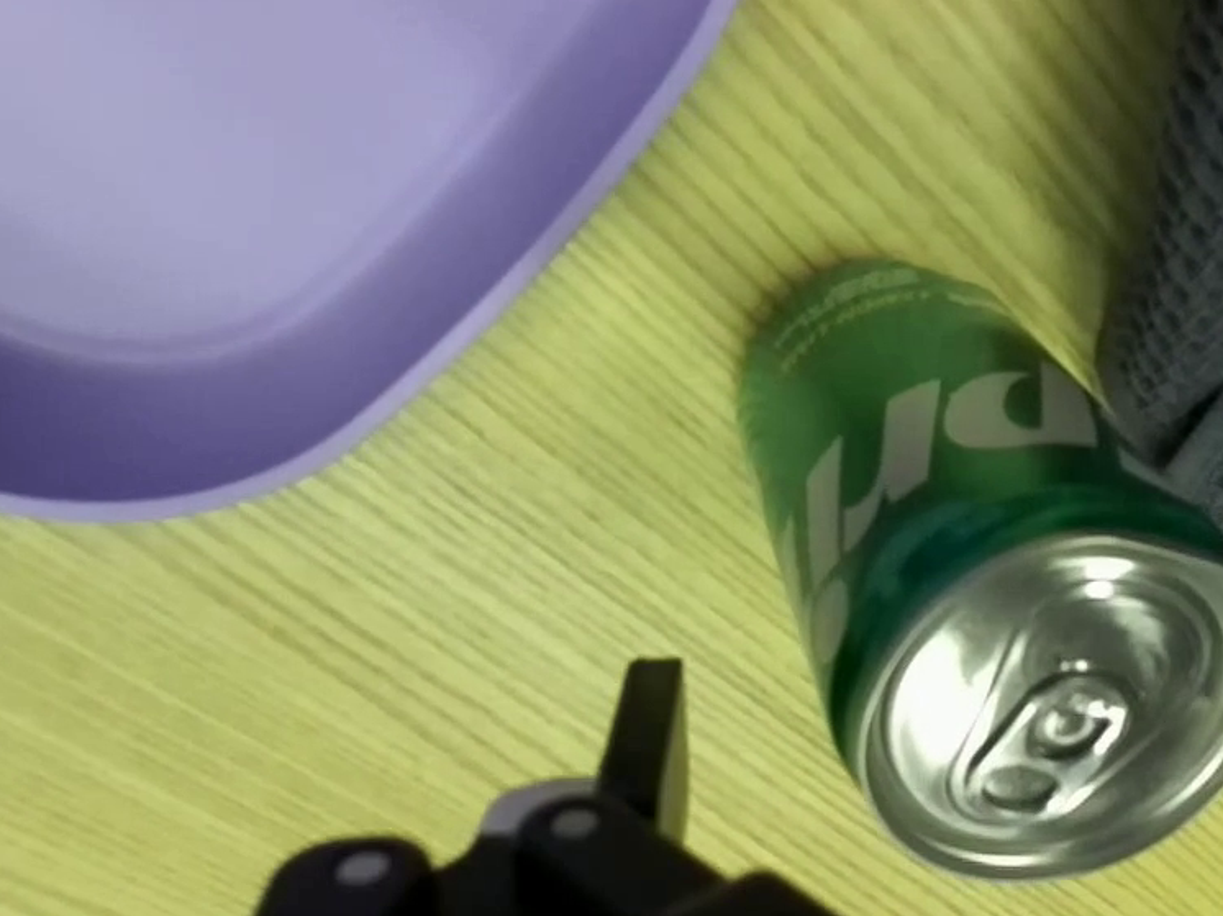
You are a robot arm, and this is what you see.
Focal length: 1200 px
**Sorting detections by x descending, would the lid come after or before an object sitting exactly at the image centre?**
Before.

**Should the camera pan right to bring the lid to the centre of the shot?**
Yes.

